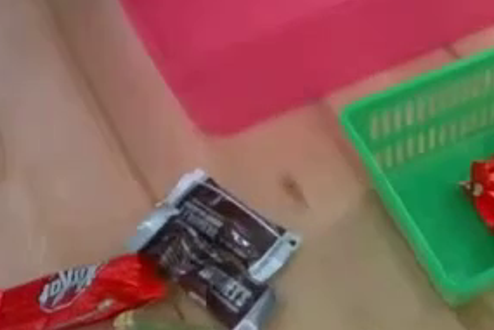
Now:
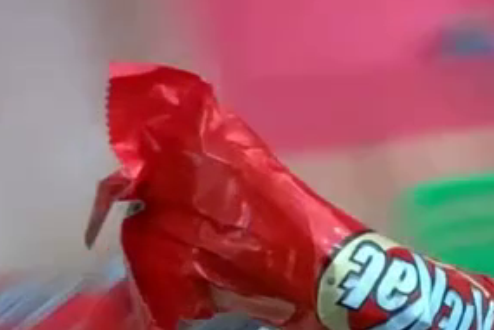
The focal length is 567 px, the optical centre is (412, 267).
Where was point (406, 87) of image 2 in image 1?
[327, 37]
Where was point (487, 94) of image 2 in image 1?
[401, 27]
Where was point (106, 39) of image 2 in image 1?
[86, 77]
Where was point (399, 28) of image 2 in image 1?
[322, 2]
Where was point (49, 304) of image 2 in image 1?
[91, 274]
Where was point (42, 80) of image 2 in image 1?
[46, 122]
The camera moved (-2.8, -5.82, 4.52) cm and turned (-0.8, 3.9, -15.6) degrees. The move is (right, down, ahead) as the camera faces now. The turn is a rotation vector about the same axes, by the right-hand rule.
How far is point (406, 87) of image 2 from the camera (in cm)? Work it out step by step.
In image 1: (327, 37)
Lens distortion: small
With the camera's turn undone = (327, 37) rotated by (0.8, -3.9, 15.6) degrees = (354, 6)
Shift in y = 6 − 87 = -81 px
Pixels from centre = 6 − 267 = -261 px
Depth = (focal length × move down − pixels from centre × move ahead) ÷ shift = (567 × (-5.82) − (-261) × 4.52) ÷ (-81) = (-3299.94 − (-1179.72)) ÷ (-81) = -2120.22 ÷ (-81) = 26.2 cm
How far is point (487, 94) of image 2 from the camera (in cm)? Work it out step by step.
In image 1: (401, 27)
Lens distortion: small
With the camera's turn undone = (401, 27) rotated by (0.8, -3.9, 15.6) degrees = (429, 18)
Shift in y = 18 − 94 = -76 px
Pixels from centre = 18 − 267 = -249 px
Depth = (focal length × move down − pixels from centre × move ahead) ÷ shift = (567 × (-5.82) − (-249) × 4.52) ÷ (-76) = (-3299.94 − (-1125.48)) ÷ (-76) = -2174.46 ÷ (-76) = 28.6 cm
